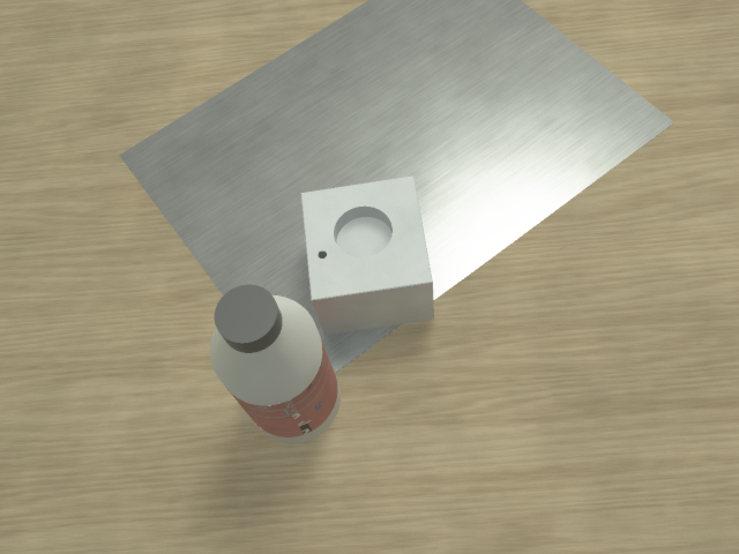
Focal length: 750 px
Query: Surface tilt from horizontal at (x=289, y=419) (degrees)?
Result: ~90 degrees
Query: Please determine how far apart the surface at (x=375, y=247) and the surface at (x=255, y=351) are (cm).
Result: ~13.5 centimeters
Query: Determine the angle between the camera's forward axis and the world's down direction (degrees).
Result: ~27 degrees
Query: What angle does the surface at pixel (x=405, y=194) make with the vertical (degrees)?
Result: ~90 degrees
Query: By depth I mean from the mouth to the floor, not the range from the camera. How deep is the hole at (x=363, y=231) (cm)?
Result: ~1.3 centimeters
